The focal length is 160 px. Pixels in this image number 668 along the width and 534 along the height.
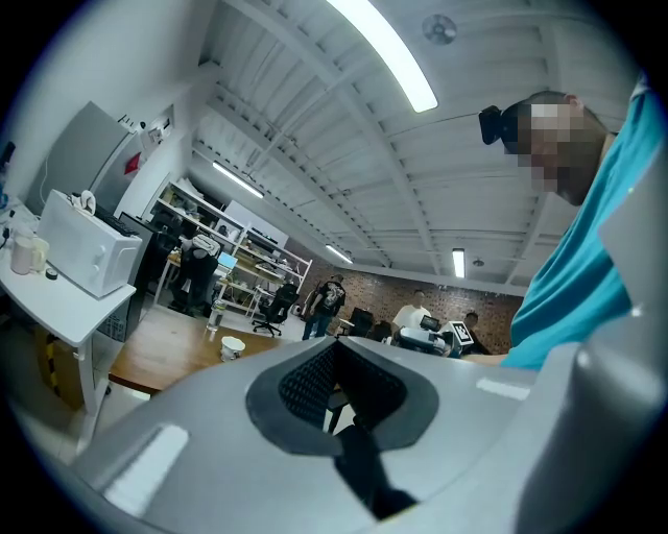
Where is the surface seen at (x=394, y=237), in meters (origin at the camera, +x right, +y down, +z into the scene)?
(1.622, -0.739, 4.079)

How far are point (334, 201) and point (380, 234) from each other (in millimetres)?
1540

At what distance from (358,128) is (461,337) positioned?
282.2 cm

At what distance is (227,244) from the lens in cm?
359.0

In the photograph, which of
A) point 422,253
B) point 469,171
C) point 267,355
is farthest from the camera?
point 422,253

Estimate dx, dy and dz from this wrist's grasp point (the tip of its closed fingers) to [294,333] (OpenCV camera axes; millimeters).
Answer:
(-1147, 1945, 4146)

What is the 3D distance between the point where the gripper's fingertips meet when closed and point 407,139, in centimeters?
265.5

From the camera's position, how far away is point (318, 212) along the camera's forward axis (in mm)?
4401

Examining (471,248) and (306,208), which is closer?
(471,248)

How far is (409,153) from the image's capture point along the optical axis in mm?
1933

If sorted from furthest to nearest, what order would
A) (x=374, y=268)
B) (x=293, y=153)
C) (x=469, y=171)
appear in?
(x=374, y=268), (x=293, y=153), (x=469, y=171)

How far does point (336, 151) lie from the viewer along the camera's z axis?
2502 mm

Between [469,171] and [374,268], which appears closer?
[469,171]

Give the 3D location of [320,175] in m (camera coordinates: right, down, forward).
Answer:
(-0.294, -1.967, 3.199)

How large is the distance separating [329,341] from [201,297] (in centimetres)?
277.6

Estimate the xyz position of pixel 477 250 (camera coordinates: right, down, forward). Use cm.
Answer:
(336.1, -31.8, 292.9)

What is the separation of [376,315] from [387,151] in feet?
14.574

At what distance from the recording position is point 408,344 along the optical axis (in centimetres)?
31.1

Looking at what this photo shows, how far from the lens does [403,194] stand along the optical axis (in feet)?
7.872

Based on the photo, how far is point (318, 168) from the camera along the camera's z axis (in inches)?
119.20

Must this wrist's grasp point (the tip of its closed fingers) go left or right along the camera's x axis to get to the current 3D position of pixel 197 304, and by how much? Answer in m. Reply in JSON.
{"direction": "left", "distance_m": 2.092}

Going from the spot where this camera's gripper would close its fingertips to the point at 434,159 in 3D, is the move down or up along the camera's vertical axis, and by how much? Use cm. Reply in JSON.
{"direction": "up", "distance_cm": 160.5}

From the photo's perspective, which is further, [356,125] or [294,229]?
[294,229]

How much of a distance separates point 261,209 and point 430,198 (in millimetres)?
4729

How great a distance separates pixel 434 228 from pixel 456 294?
217.5 cm

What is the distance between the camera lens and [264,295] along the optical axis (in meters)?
3.987

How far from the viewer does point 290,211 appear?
15.810ft
